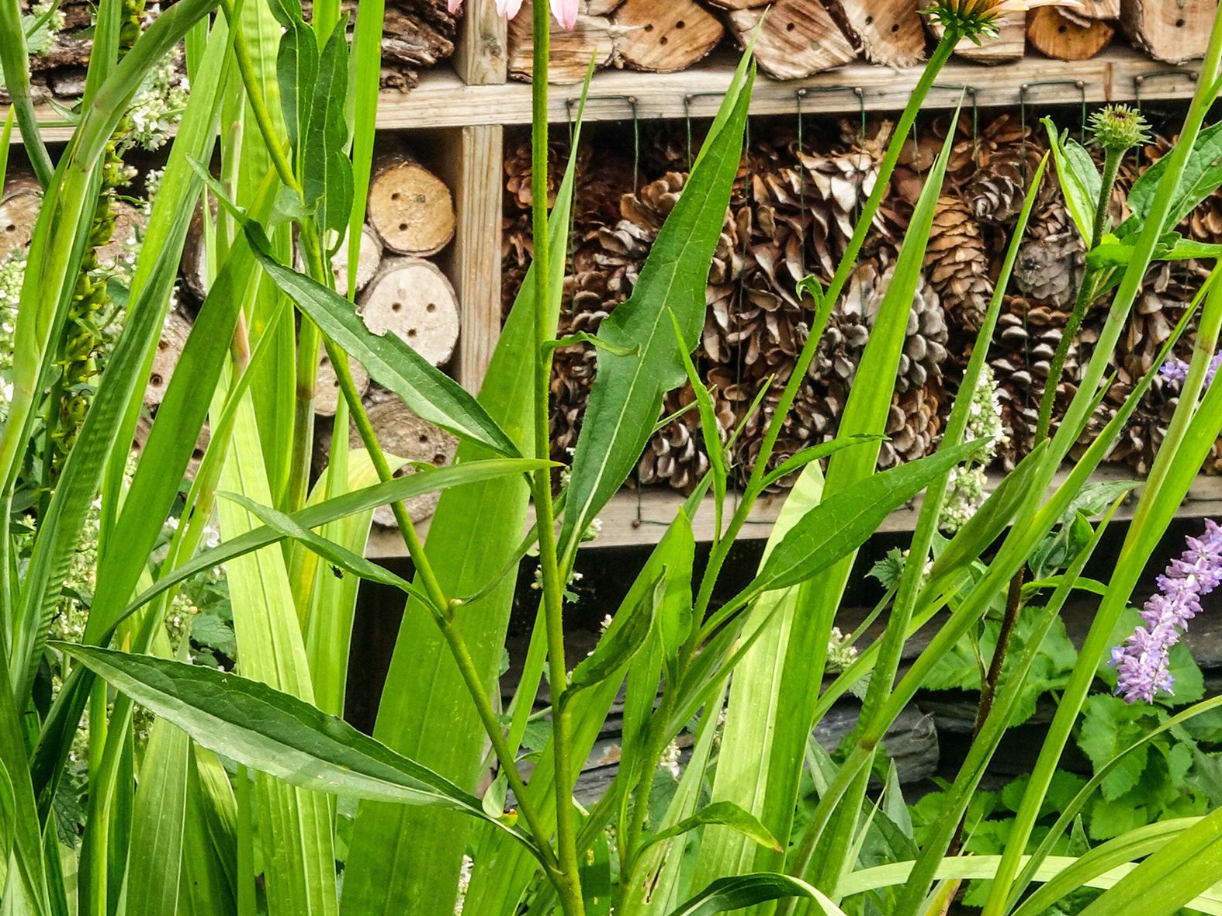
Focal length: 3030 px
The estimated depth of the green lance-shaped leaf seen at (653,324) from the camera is 32.5 inches.
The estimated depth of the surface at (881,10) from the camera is 83.3 inches.
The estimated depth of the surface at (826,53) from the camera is 81.8 inches.
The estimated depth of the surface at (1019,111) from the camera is 85.4 inches.
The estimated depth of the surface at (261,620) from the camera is 37.3 inches.
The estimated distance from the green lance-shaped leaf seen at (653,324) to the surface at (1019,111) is 54.6 inches.
